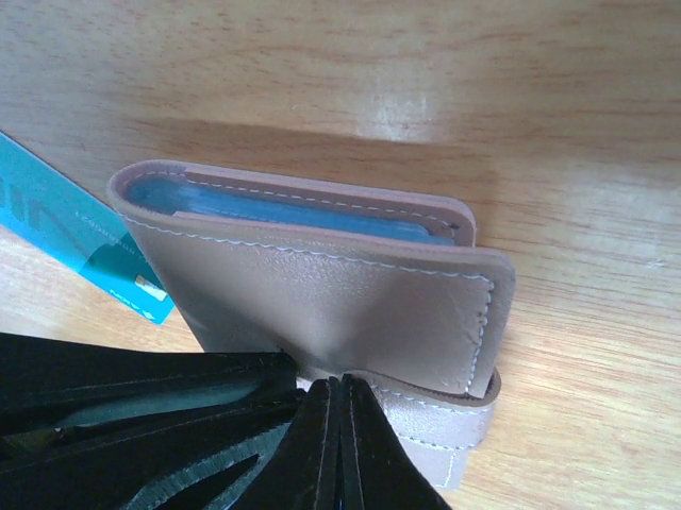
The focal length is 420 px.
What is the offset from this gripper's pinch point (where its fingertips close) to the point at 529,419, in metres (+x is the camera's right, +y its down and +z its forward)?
(0.050, 0.010, 0.014)

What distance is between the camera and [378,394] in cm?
9.3

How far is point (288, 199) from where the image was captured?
0.079 meters

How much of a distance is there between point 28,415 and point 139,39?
2.74 inches

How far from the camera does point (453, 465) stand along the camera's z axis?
113 millimetres

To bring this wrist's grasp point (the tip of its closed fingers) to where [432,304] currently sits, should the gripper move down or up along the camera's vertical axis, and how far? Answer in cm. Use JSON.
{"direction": "up", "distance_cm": 2.5}

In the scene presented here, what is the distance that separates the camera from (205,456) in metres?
0.078

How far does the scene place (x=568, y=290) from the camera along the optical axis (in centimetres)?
7.4

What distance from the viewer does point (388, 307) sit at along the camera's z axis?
74mm

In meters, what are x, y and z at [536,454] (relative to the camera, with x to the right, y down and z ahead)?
(0.059, 0.060, 0.122)

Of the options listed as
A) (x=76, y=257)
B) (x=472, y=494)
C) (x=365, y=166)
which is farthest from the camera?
(x=472, y=494)

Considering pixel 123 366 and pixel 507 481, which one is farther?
pixel 507 481

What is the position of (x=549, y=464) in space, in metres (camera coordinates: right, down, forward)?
(0.063, 0.063, 0.123)

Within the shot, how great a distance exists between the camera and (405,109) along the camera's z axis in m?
0.061

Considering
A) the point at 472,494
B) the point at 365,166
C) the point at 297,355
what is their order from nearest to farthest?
the point at 365,166, the point at 297,355, the point at 472,494

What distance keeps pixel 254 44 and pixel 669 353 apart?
89mm

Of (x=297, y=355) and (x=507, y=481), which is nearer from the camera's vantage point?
(x=297, y=355)

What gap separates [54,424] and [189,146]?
0.196ft

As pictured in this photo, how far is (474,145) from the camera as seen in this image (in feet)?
0.201

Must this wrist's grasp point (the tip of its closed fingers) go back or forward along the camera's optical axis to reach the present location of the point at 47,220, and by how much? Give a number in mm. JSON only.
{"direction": "forward", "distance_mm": 34}

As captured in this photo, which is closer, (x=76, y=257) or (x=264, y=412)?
(x=264, y=412)

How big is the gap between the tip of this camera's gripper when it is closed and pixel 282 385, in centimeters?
1.8

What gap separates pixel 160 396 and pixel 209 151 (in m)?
0.051

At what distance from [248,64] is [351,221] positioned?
1.22 inches

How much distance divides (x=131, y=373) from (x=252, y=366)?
0.085 feet

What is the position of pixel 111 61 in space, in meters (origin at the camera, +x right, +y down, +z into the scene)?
(-0.041, -0.035, 0.075)

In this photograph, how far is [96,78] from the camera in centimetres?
7.9
